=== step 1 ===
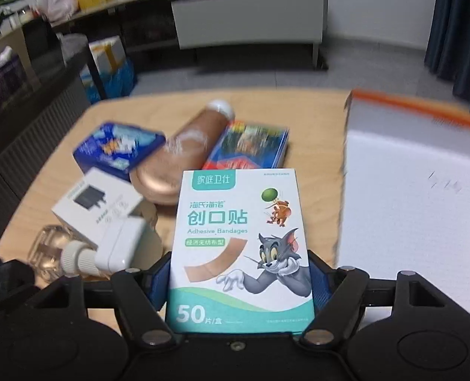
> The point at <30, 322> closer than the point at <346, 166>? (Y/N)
Y
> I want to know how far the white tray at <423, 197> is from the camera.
approximately 20.1 cm
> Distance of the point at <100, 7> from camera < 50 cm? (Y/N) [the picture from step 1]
N
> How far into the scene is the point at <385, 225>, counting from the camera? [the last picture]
approximately 19.0 cm
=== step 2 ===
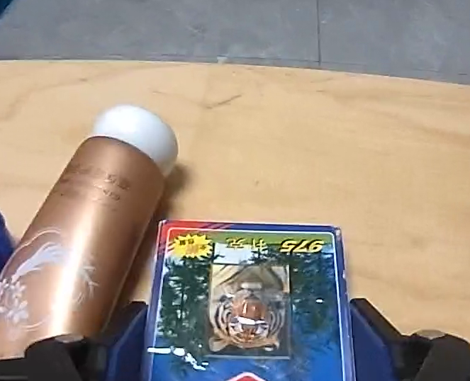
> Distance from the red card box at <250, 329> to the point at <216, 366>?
approximately 1.3 cm
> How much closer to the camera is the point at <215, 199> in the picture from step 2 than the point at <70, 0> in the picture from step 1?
81.6 cm
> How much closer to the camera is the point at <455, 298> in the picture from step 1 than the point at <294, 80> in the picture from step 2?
10.2 cm
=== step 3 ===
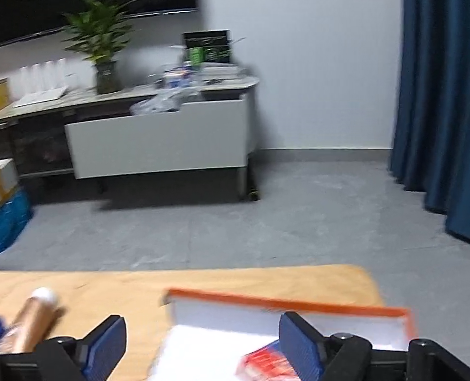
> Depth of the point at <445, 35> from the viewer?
approximately 119.6 cm
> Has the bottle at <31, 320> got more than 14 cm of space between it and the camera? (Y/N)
Y
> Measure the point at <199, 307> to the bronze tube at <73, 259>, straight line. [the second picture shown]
approximately 4.0 cm
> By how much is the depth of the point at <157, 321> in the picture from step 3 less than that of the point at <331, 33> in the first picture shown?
103.4 cm
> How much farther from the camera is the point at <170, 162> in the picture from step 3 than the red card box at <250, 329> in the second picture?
111.0 cm
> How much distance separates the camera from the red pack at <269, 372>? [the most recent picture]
approximately 24.7 cm
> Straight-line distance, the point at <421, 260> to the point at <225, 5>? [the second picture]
approximately 92.5 cm
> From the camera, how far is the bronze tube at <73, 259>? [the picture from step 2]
approximately 14.5 cm
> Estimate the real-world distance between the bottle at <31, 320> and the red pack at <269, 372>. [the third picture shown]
approximately 23.8 cm
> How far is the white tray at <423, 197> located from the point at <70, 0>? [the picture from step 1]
approximately 165.1 cm
